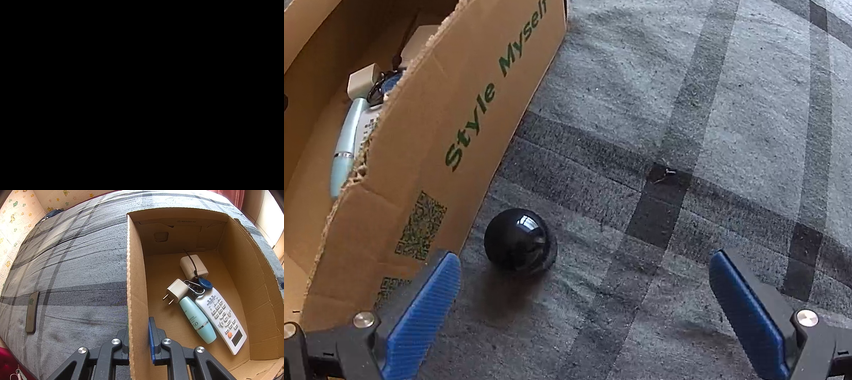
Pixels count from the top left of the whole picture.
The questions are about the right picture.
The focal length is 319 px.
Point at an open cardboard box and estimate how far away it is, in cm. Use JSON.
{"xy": [470, 134], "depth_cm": 16.1}
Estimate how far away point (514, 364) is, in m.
0.16
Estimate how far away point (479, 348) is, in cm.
16.6
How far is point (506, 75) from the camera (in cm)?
17.9
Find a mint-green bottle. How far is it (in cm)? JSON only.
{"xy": [345, 140], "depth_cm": 19.6}
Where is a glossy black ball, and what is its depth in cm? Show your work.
Pixel: (519, 239)
Edges: (509, 272), (533, 211)
Apparent span = sqrt((533 - 509)**2 + (272 - 211)**2) = 66 px
Real span ~ 3.6 cm
Distance = focal length * real span / apparent span = 319 * 3.6 / 66 = 17.4 cm
